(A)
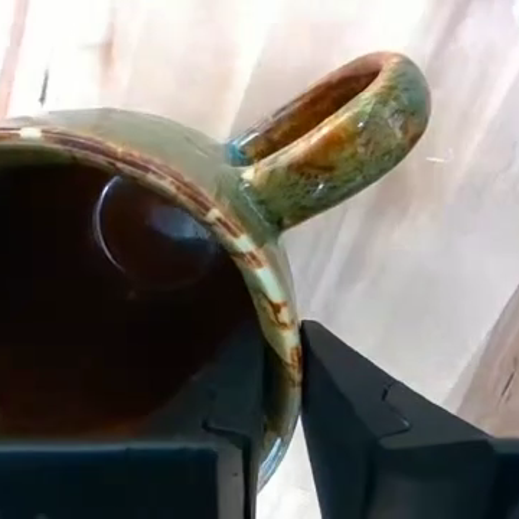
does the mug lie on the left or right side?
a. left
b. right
a
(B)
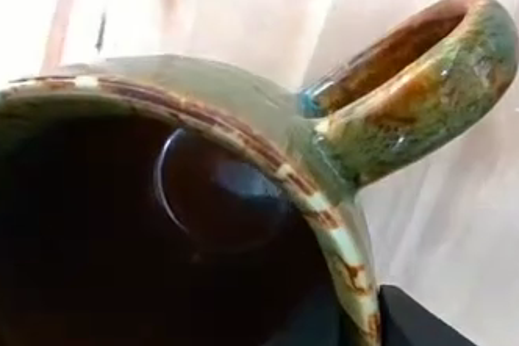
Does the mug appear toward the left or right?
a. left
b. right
a
